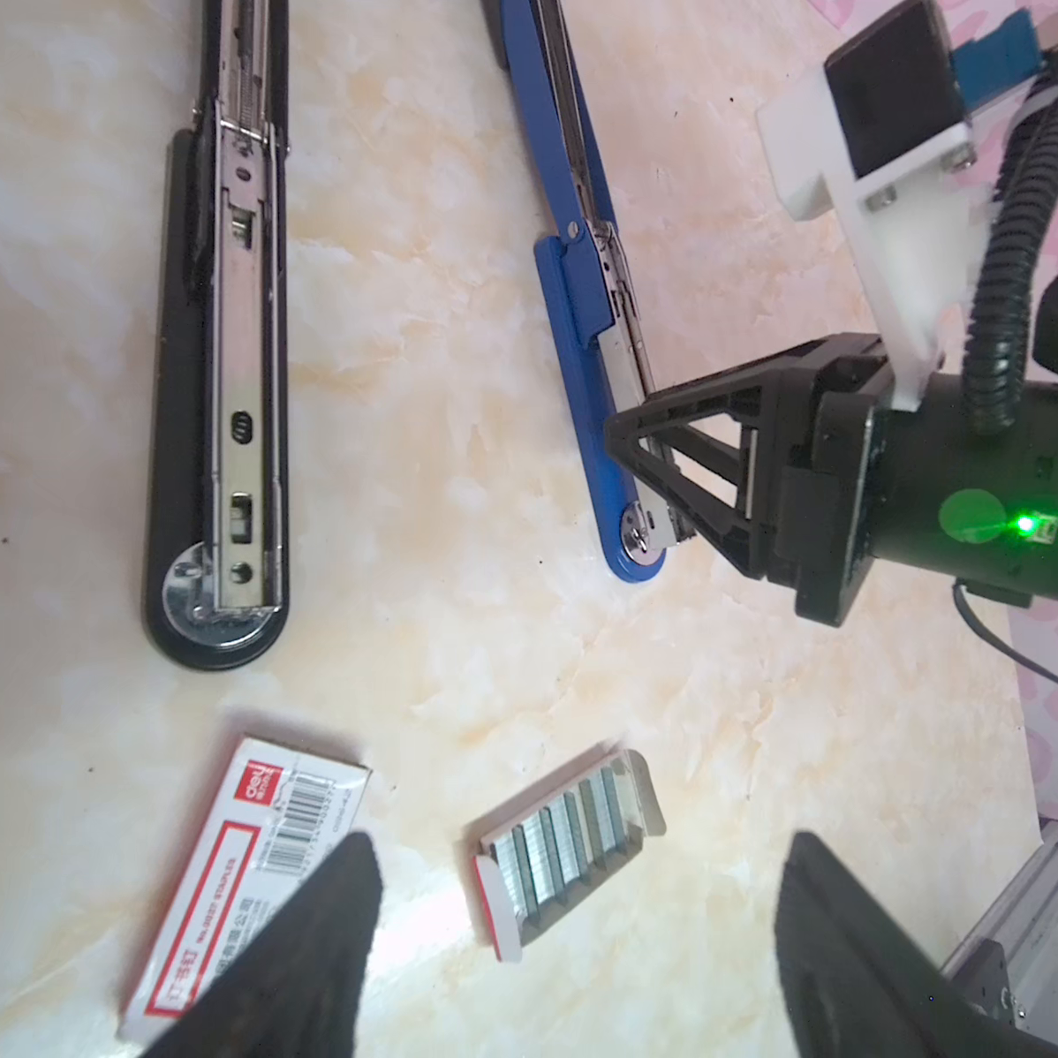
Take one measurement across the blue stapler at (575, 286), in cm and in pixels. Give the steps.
True size ≈ 3.9 cm
Endpoints: (543, 294), (627, 274)
Apparent size = √((627 − 543)² + (294 − 274)²) = 86 px
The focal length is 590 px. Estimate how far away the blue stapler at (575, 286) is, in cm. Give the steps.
Distance = focal length × true size ÷ apparent size = 590 × 3.9 ÷ 86 = 26.8 cm
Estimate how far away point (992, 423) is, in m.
0.15
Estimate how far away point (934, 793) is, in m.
0.45
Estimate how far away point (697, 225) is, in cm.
35.0
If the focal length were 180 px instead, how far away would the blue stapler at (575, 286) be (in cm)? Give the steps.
Distance = focal length × true size ÷ apparent size = 180 × 3.9 ÷ 86 = 8.2 cm
